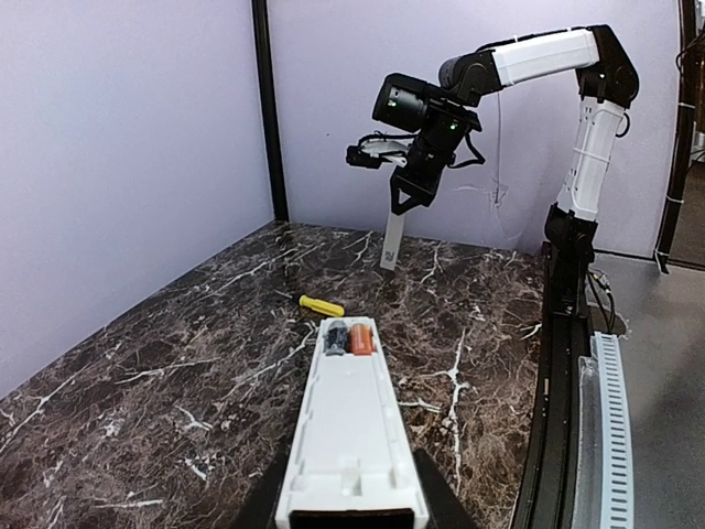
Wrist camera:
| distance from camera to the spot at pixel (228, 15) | 77.7 cm |
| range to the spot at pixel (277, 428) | 40.3 cm |
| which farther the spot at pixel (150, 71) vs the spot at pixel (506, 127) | the spot at pixel (506, 127) |
